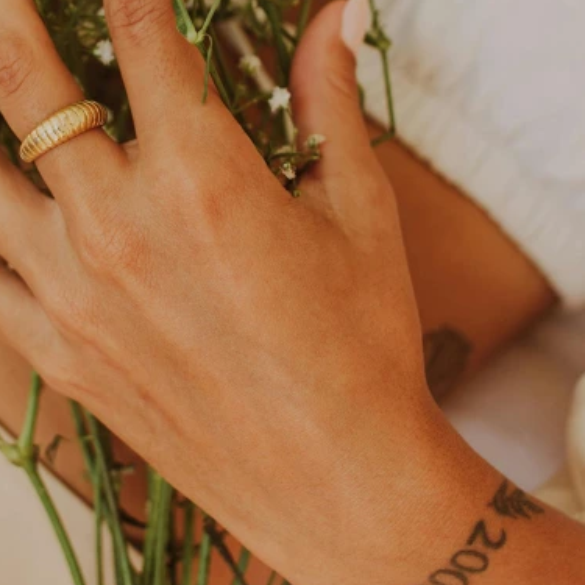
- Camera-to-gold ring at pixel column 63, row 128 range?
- 246 millimetres
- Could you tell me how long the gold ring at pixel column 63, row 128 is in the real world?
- 20 millimetres
